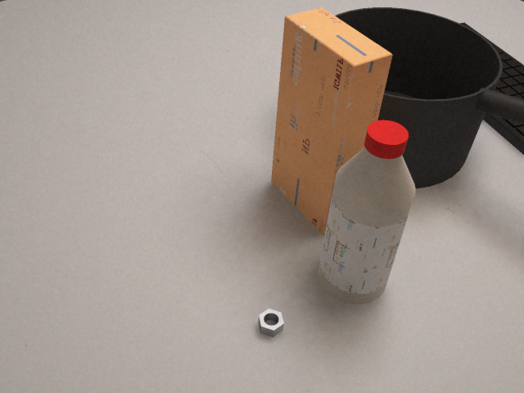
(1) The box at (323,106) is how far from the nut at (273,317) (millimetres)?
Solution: 184 mm.
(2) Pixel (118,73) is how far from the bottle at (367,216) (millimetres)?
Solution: 462 mm.
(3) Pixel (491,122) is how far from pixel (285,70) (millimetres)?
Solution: 326 mm.
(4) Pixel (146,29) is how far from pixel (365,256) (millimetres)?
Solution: 554 mm.
